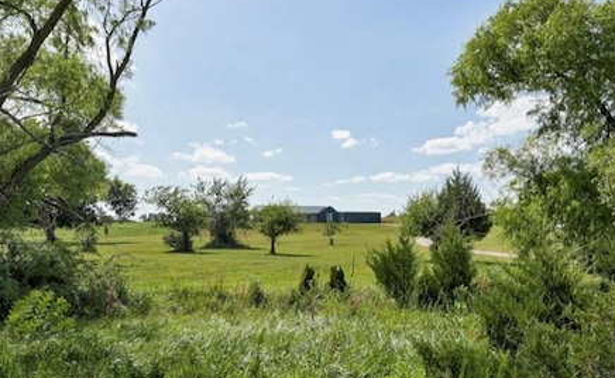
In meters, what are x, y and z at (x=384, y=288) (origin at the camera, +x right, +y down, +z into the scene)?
(1.53, 2.00, 8.27)

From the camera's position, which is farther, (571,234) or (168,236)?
(168,236)

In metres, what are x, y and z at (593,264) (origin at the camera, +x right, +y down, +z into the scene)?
(2.47, 0.66, 3.57)

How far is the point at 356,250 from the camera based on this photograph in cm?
3076

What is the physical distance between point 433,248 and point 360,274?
7271 mm

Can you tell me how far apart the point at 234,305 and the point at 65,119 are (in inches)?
211

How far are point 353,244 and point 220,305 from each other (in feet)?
102

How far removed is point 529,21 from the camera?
395 inches

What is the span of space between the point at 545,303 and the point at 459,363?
852 millimetres

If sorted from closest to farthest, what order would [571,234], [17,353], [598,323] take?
[598,323] → [17,353] → [571,234]

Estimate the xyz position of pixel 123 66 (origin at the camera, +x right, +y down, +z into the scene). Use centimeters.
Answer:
(-390, -255, 933)

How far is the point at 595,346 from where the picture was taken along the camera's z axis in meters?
2.57

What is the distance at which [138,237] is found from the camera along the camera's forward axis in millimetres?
45171

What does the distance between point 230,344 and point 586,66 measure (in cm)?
943

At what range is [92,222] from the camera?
29.3ft

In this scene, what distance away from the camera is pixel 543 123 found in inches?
433

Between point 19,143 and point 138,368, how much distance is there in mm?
7953

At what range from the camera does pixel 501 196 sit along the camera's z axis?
11449 mm

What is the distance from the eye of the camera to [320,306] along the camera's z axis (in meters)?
6.93

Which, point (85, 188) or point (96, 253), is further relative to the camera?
point (85, 188)

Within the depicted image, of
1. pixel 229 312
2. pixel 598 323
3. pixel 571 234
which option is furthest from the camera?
pixel 571 234

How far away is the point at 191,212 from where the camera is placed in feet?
102

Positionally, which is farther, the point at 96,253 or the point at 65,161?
the point at 65,161
